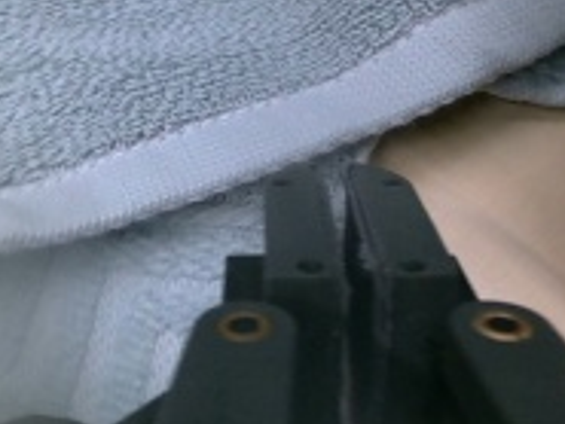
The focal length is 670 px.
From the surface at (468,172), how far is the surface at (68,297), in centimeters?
Around 8.4 centimeters.
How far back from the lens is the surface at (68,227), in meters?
It's roughly 0.117 meters from the lens.
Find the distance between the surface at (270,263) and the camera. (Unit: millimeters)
Approximately 79 millimeters.
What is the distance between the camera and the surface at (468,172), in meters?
Roughly 0.140 meters.
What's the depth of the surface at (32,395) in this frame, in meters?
The camera is 0.111 meters from the surface at (32,395).
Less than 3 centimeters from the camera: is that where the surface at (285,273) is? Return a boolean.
false
